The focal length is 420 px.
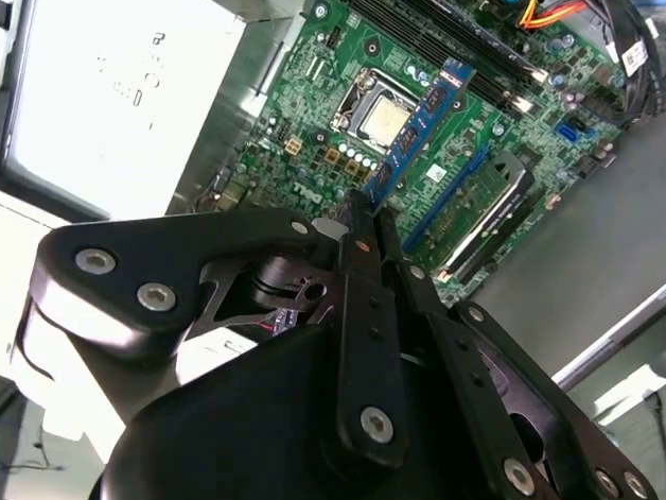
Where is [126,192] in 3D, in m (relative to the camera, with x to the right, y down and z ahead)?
(-0.102, -0.028, 0.207)

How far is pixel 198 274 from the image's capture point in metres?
0.084

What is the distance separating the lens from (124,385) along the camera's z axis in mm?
70

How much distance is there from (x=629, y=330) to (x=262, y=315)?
207 mm

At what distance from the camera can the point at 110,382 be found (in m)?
0.069

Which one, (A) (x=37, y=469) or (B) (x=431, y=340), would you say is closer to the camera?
(B) (x=431, y=340)

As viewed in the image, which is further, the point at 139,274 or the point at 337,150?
the point at 337,150

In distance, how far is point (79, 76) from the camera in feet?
0.590

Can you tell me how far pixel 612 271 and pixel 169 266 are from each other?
0.270 m

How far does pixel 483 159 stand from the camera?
31.8cm

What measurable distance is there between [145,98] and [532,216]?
307 millimetres

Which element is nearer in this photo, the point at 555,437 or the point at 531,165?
the point at 555,437

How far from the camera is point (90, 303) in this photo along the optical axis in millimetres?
68

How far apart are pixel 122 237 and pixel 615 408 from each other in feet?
1.874

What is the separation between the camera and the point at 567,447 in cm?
8.9

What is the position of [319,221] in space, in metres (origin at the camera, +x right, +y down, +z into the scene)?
(-0.004, -0.009, 0.137)

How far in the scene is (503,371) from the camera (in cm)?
10.8
